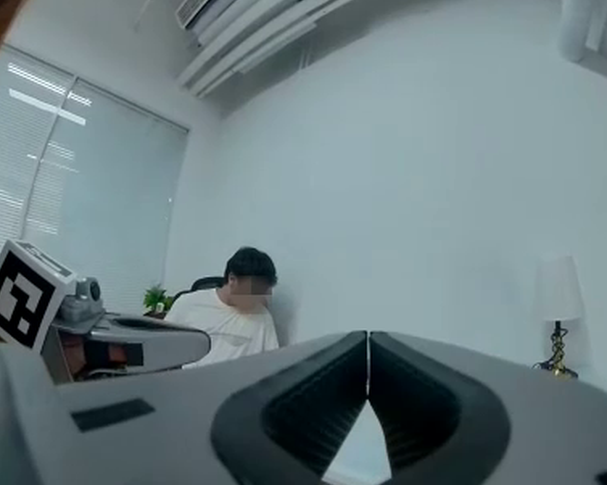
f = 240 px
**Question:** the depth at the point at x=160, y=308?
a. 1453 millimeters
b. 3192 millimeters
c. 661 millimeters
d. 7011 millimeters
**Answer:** a.

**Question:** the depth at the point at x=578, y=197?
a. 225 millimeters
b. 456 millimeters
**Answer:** b.

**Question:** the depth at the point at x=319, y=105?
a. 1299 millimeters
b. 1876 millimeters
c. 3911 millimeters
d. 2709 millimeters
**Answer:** a.

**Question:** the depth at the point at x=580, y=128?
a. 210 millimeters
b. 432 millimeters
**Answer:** b.

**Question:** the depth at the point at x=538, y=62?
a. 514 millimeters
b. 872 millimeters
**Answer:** a.

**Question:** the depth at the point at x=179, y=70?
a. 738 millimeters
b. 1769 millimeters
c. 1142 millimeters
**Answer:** b.

